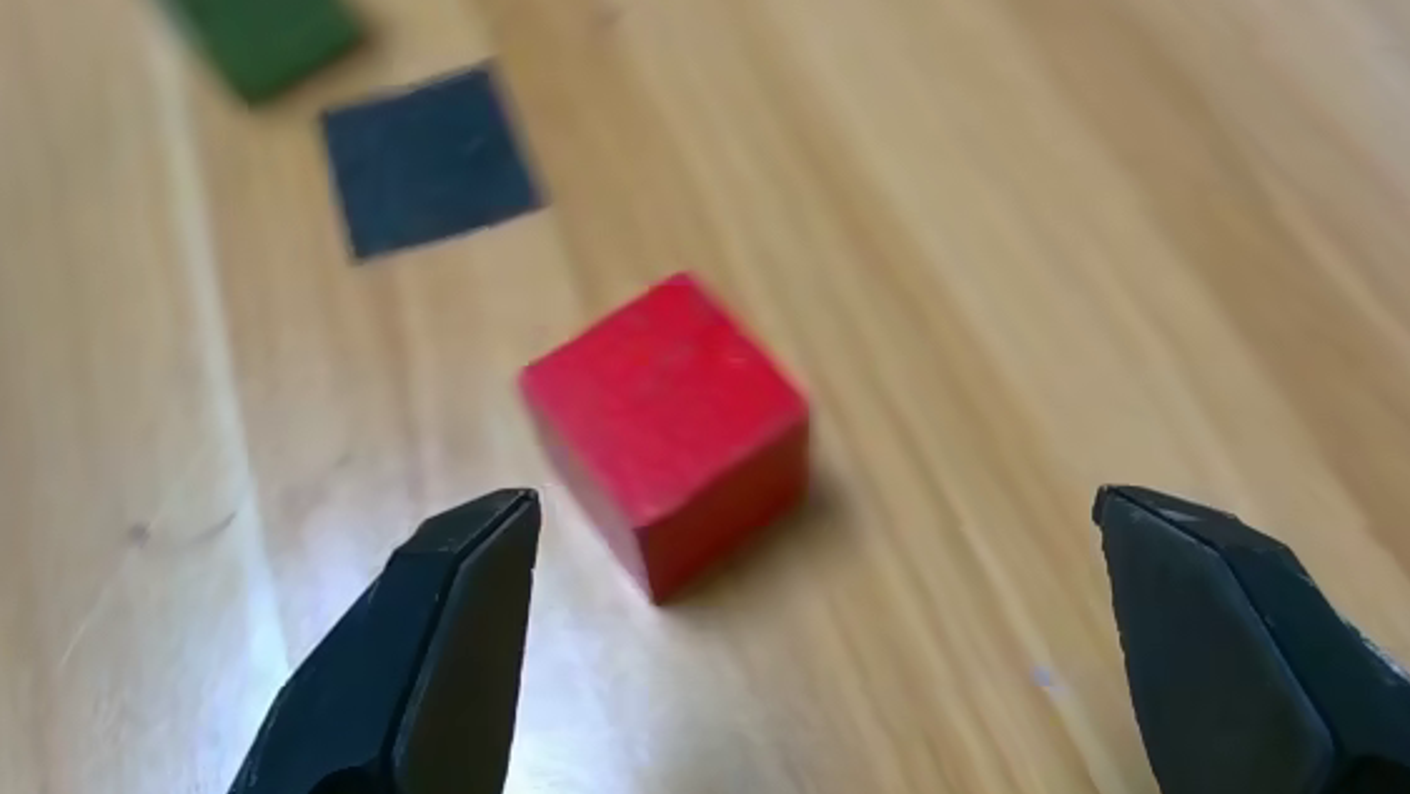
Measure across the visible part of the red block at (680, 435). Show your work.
True size ≈ 5.2 cm
Edges: (602, 319), (750, 537)
Size in pixels = sqrt((750 - 602)^2 + (537 - 319)^2) = 263 px
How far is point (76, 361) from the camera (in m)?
0.222
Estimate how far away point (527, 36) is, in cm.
26.6
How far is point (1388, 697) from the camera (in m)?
0.079
